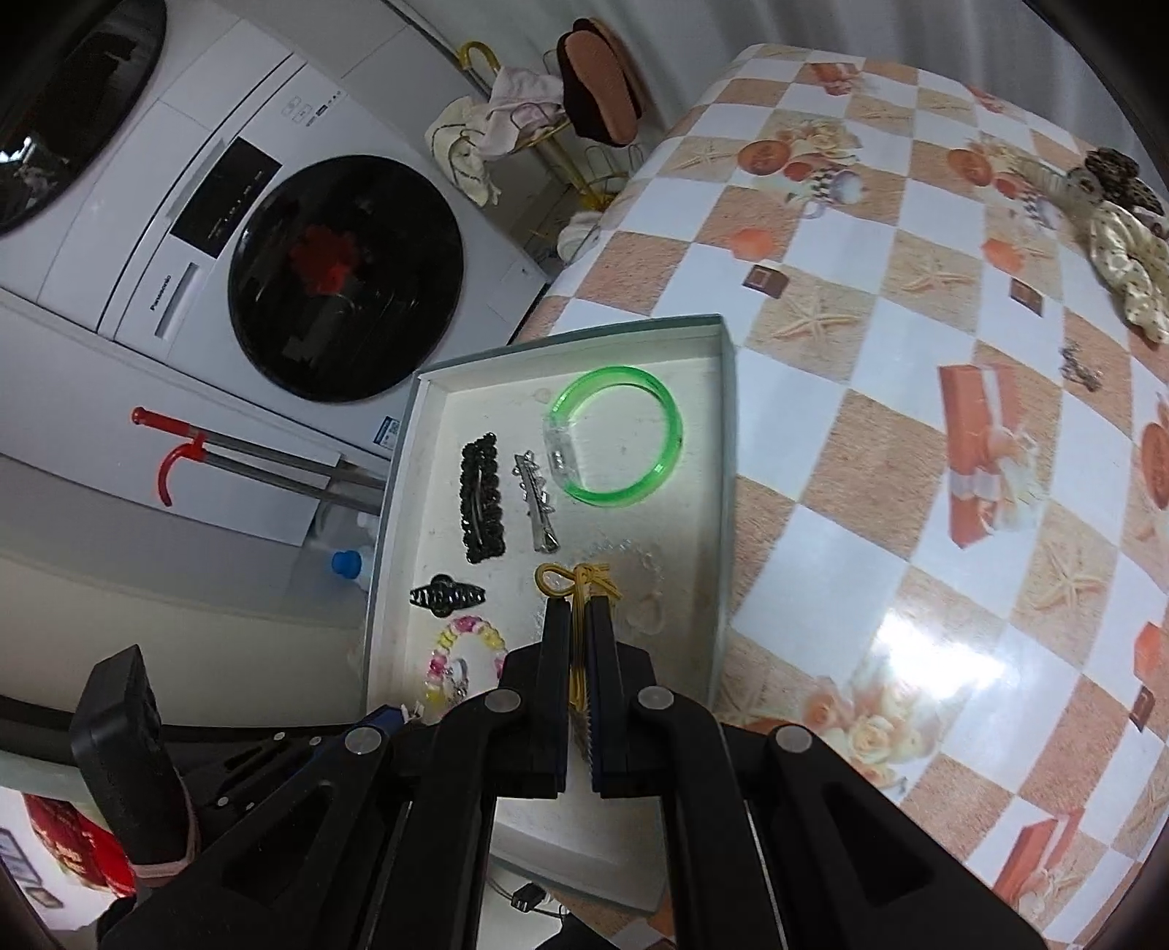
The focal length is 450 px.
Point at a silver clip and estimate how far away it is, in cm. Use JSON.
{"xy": [533, 489], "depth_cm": 25.5}
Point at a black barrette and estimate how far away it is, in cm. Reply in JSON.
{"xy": [481, 466], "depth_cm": 27.6}
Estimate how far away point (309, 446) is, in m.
0.82
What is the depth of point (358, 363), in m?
0.81
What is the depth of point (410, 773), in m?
0.06
